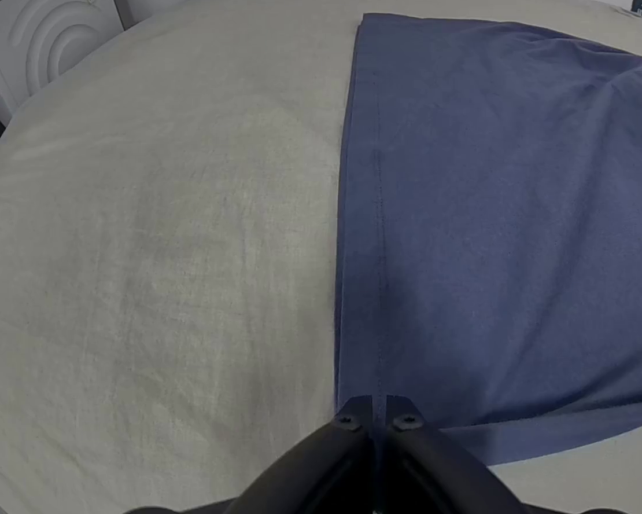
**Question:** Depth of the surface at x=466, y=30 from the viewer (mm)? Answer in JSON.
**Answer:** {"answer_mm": 306}

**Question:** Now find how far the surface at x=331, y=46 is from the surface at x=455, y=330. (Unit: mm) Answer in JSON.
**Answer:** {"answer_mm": 322}

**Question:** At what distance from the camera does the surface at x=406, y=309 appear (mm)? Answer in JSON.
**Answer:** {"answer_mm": 138}

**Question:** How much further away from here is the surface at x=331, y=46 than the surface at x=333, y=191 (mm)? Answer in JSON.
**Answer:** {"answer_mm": 128}

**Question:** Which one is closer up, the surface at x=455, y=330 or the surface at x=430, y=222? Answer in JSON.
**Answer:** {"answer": "surface at x=455, y=330"}

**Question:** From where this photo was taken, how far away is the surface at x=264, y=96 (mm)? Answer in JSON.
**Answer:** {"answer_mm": 258}

